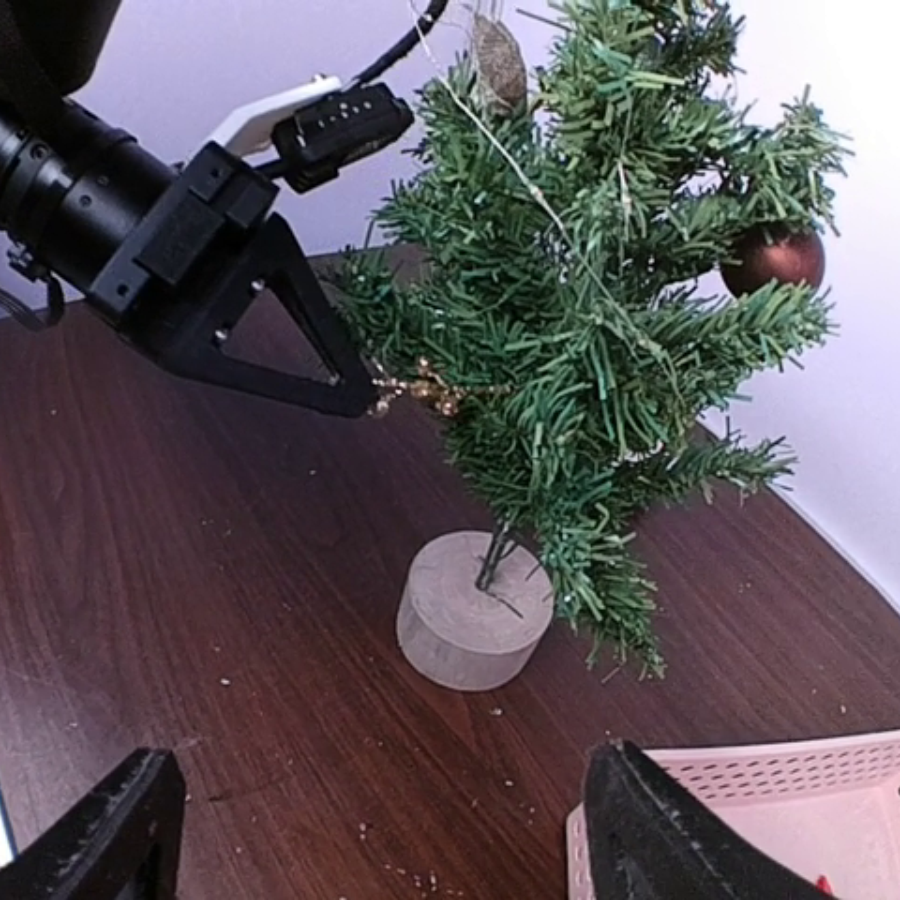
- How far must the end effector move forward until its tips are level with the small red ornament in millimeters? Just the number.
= 138
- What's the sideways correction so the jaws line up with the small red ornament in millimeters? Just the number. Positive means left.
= -149
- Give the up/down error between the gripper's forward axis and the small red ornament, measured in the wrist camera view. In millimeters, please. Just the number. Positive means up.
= +72
